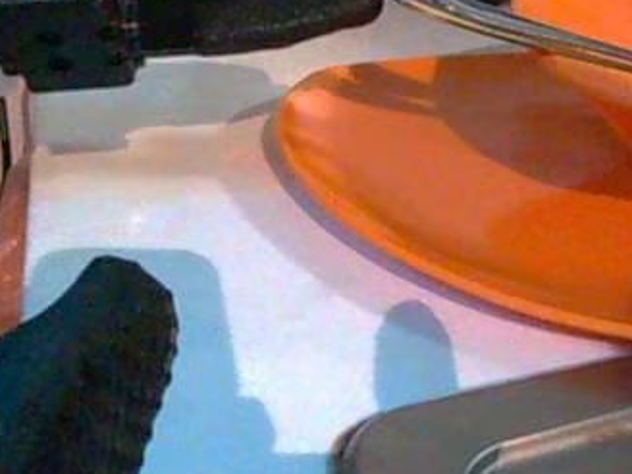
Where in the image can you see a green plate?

I don't see the green plate anywhere in the frame.

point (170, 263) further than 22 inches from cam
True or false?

False

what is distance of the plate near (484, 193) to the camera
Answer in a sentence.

The plate near (484, 193) sits about 10.5 inches away.

